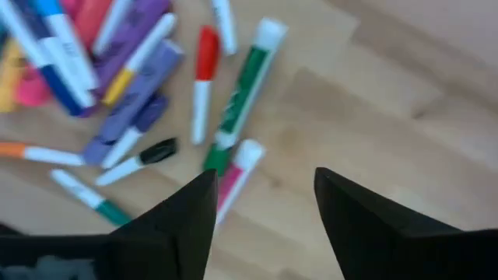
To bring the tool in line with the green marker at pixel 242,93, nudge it left.
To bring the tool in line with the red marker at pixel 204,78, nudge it left.
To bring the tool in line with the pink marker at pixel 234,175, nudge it left.
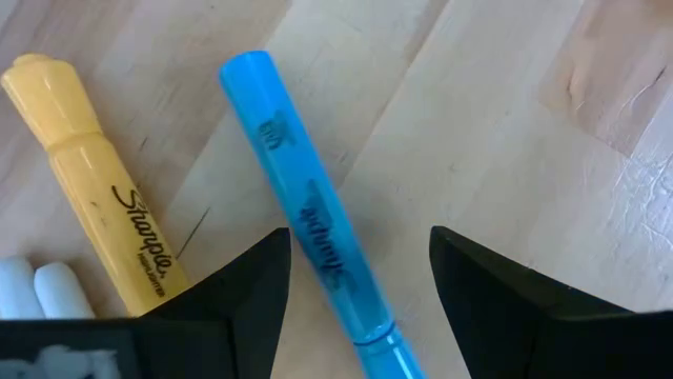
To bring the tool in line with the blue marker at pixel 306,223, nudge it left.
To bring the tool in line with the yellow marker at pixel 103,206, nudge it left.
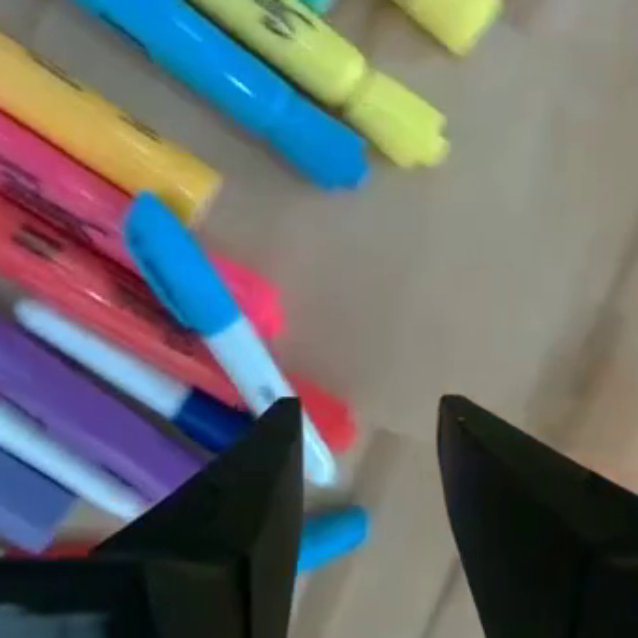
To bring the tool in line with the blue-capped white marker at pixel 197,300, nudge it left.
